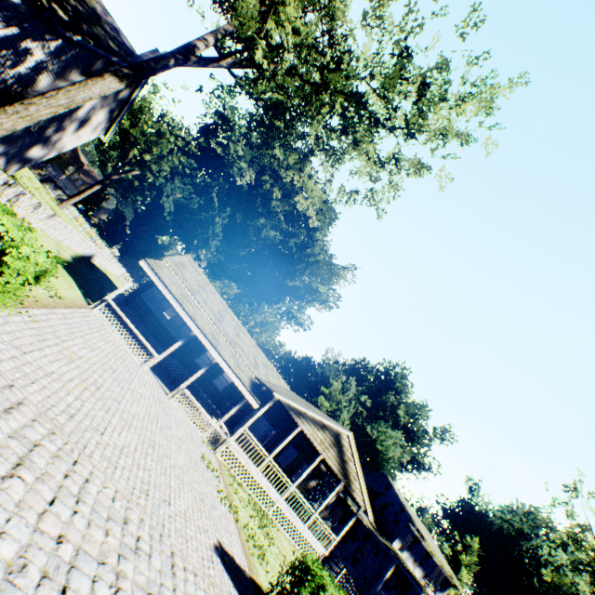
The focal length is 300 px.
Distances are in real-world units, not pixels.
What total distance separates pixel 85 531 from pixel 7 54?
20906 millimetres

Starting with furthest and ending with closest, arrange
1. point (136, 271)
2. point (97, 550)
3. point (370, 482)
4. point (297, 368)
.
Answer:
1. point (136, 271)
2. point (297, 368)
3. point (370, 482)
4. point (97, 550)

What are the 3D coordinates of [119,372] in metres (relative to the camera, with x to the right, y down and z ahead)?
(-6.94, 2.92, 11.59)

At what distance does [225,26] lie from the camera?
484 inches

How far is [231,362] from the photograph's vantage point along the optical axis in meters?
17.7

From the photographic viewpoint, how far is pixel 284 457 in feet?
94.4

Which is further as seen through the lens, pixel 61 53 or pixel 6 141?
pixel 6 141

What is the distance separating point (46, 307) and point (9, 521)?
800 centimetres

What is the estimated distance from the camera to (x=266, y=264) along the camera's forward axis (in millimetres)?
50281

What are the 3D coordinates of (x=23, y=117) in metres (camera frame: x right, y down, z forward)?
(-8.02, -5.27, 8.71)

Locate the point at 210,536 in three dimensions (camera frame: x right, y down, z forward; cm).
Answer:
(-245, 674, 838)

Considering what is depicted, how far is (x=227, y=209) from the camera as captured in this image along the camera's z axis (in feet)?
138

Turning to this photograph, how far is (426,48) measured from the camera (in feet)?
40.4

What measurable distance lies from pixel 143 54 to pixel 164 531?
25.0 m

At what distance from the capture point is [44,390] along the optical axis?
20.5 feet

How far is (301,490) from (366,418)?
101ft

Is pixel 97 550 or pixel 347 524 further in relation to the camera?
pixel 347 524

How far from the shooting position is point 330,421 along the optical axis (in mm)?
18469

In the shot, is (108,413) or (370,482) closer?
(108,413)

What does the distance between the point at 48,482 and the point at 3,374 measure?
233 centimetres

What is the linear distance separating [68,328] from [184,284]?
9.67 m

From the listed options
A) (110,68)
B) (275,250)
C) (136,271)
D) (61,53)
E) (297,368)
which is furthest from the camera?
(136,271)

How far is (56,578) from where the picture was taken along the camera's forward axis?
3580 millimetres
